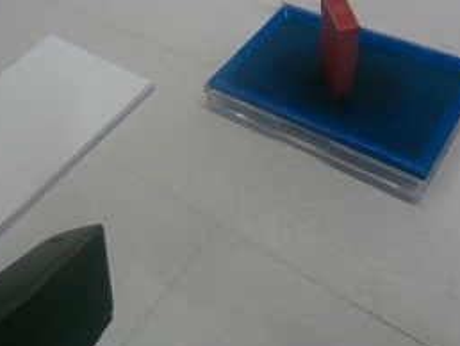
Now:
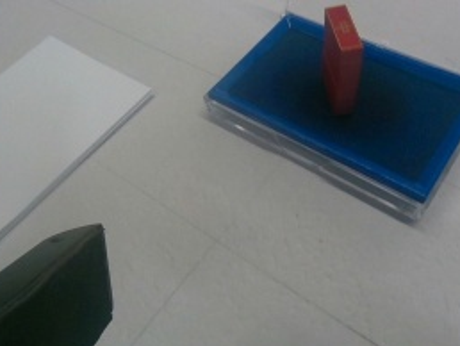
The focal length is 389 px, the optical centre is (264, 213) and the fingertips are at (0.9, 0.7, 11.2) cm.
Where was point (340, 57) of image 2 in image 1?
[337, 39]
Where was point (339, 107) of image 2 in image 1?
[338, 91]
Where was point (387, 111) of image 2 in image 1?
[386, 94]
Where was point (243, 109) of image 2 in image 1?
[243, 97]
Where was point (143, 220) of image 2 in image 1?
[146, 207]
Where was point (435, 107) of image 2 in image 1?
[433, 88]
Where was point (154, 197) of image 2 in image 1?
[156, 184]
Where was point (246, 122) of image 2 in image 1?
[247, 109]
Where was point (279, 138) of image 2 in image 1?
[279, 123]
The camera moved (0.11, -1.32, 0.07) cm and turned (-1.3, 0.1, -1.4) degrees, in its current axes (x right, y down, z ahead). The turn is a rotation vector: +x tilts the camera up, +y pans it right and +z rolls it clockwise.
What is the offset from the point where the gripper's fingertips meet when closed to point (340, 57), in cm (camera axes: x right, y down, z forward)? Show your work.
Same point in image 1: (337, 39)
Lens distortion: small
Without the rotation = (337, 39) rotated by (1.3, -0.1, 1.4) degrees = (341, 30)
Disparity in y = 30 - 57 = -27 px
Pixels from centre = 30 - 213 = -183 px
Depth = (focal length * move down - pixels from centre * move ahead) / disparity = (389 * (-1.32) - (-183) * 0.07) / (-27) = (-513.48 - (-12.81)) / (-27) = -500.67 / (-27) = 18.5 cm
Right of the camera = (x - centre x) * depth / focal length = (340 - 264) * 18.5 / 389 = 3.6 cm
Down from the camera = (y - centre y) * depth / focal length = (57 - 213) * 18.5 / 389 = -7.4 cm
Offset = (right, down, depth) - fingertips = (3.6, -7.4, 18.5) - (0.9, 0.7, 11.2) = (2.7, -8.1, 7.3) cm
Would closing now pinch that exact spot? no
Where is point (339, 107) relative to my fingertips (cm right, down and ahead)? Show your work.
Same point in image 1: (338, 91)
Lens distortion: small
Without the rotation = (338, 91) rotated by (1.3, -0.1, 1.4) degrees = (341, 83)
Disparity in y = 83 - 107 = -24 px
Pixels from centre = 83 - 213 = -130 px
Depth = (focal length * move down - pixels from centre * move ahead) / disparity = (389 * (-1.32) - (-130) * 0.07) / (-24) = (-513.48 - (-9.1)) / (-24) = -504.38 / (-24) = 21.0 cm
Right of the camera = (x - centre x) * depth / focal length = (339 - 264) * 21.0 / 389 = 4.0 cm
Down from the camera = (y - centre y) * depth / focal length = (107 - 213) * 21.0 / 389 = -5.7 cm
Offset = (right, down, depth) - fingertips = (4.0, -5.7, 21.0) - (0.9, 0.7, 11.2) = (3.1, -6.4, 9.8) cm
Would closing now pinch that exact spot? no
